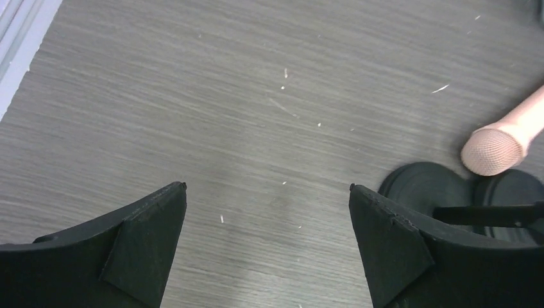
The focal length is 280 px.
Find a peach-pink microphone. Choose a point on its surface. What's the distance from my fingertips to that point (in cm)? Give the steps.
Where the fingertips would meet: at (267, 189), depth ≈ 14.9 cm
Peach-pink microphone: at (495, 147), depth ≈ 27.4 cm
Forward = object depth - fingertip depth = 27.4 - 14.9 = 12.5 cm
Right of the fingertips ≈ 22.6 cm
Down from the fingertips ≈ -2.6 cm
Distance = √(forward² + right² + down²) = √(12.5² + 22.6² + (-2.6)²) = 26.0 cm
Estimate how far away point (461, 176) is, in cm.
30.7
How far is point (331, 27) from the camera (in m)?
0.32
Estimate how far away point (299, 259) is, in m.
0.27
